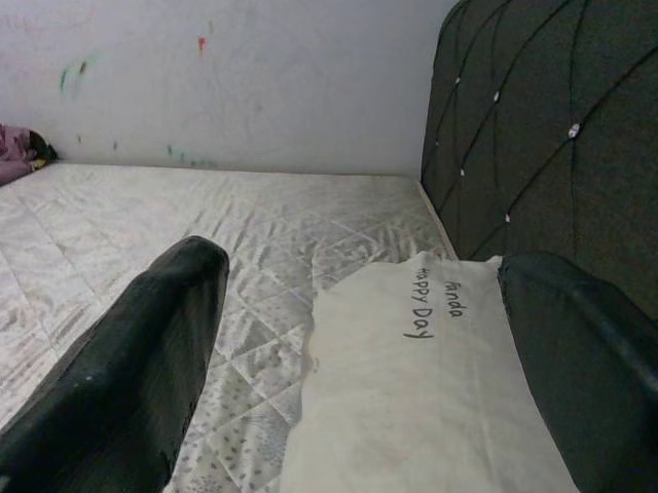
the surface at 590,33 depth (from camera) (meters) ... 0.496
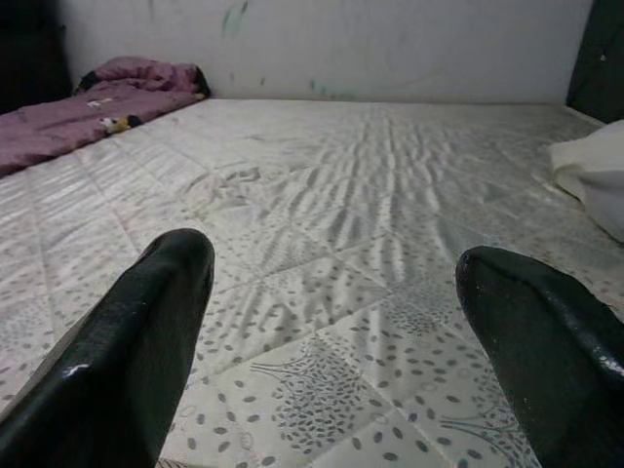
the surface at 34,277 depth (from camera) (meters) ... 0.444
